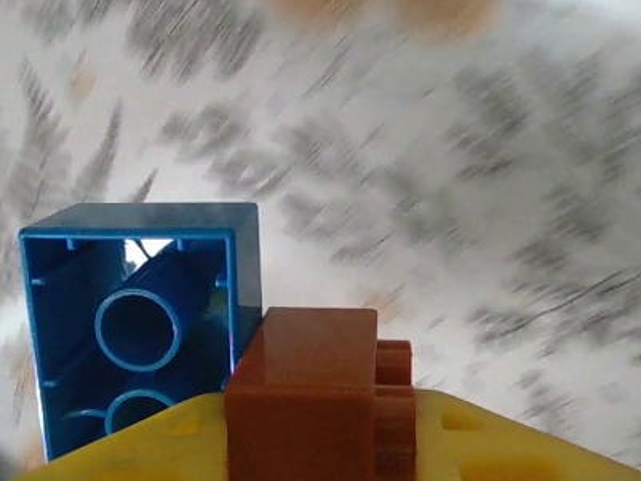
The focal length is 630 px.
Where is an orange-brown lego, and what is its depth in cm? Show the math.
Pixel: (318, 393)
Edge pixels: (229, 441), (414, 441)
Apparent size = 414 - 229 = 185 px
Real size ≈ 2.2 cm
Depth = focal length × real size / apparent size = 630 × 2.2 / 185 = 7.5 cm
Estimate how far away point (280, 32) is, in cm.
20.4
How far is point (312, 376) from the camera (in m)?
0.08
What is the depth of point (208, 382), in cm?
9.6
